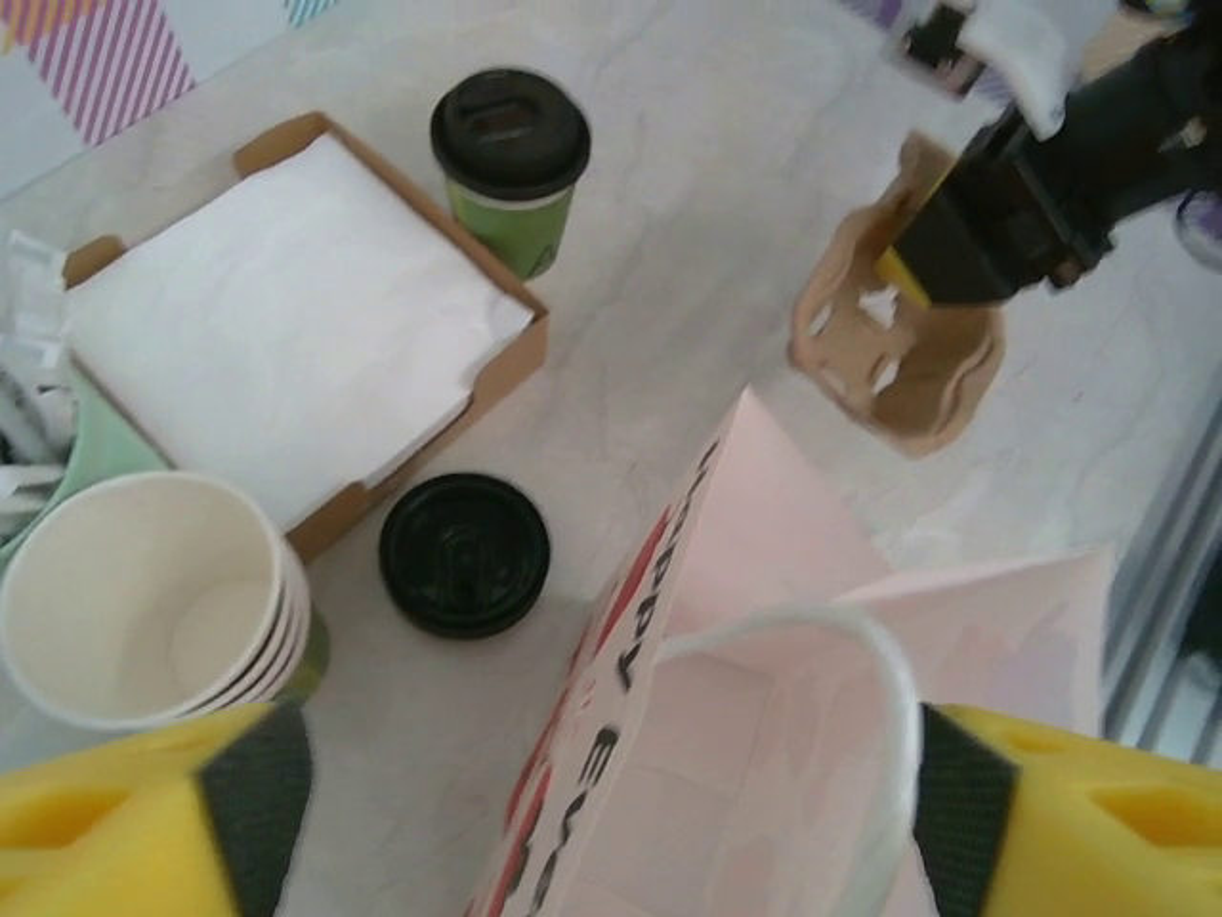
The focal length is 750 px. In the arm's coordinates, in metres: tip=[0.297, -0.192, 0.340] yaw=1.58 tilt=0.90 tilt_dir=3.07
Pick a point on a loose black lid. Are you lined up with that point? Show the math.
Loose black lid: pixel (463, 554)
Spot straight below the gripper: (533, 799)
Gap right in the picture ≈ -0.043 m
Gap up in the picture ≈ 0.121 m
Picture right, in the arm's axes = (cos(yaw), sin(yaw)) = (cos(1.58), sin(1.58)) = (-0.009, 1.000)
Picture up, in the arm's axes = (-sin(yaw), cos(yaw)) = (-1.000, -0.009)
Move = gap right * picture right + gap up * picture up = -0.043 * (-0.009, 1.000) + 0.121 * (-1.000, -0.009) = (-0.121, -0.044) m
New position = tip + move = (0.297, -0.192) + (-0.121, -0.044) = (0.176, -0.236) m
Length of the move = sqrt((-0.121)^2 + (-0.044)^2) = 0.129 m
Lined up (within 0.02 m)? 0.129 >= 0.02, so no
